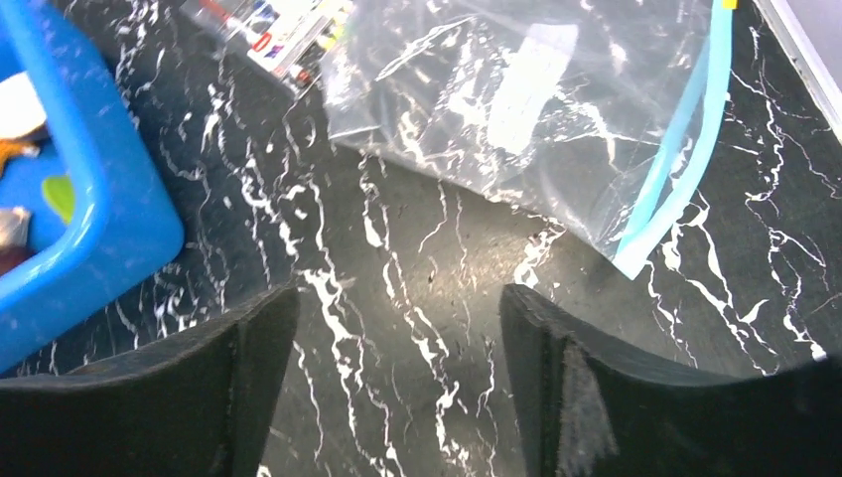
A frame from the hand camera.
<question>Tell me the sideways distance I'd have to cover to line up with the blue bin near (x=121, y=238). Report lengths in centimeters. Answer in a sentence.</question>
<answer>It comes to 19.5 cm to the left.</answer>
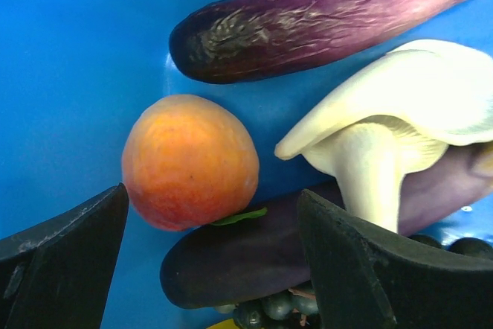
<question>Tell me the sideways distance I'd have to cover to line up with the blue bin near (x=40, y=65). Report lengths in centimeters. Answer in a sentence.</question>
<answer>It comes to 7.0 cm to the left.</answer>
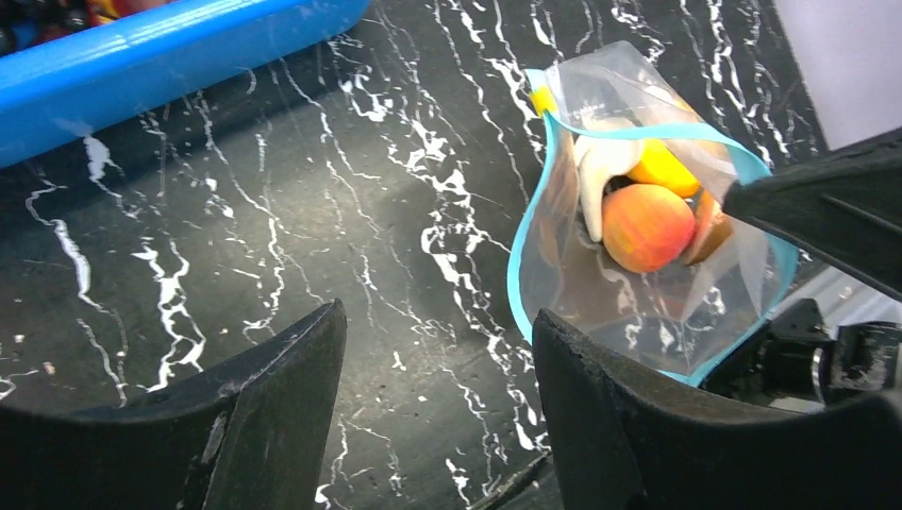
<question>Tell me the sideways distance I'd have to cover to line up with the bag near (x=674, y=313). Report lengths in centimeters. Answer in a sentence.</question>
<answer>It comes to 22.6 cm to the right.</answer>
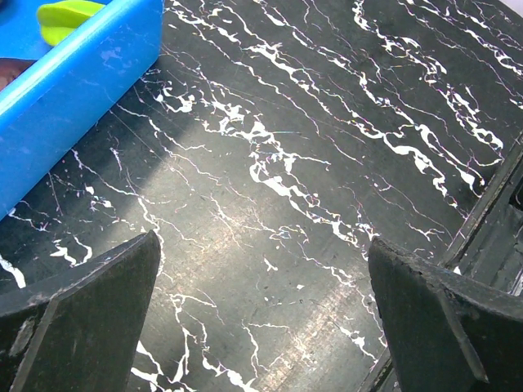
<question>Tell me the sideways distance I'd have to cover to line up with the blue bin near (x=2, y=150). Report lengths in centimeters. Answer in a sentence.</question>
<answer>It comes to 18.3 cm to the left.</answer>
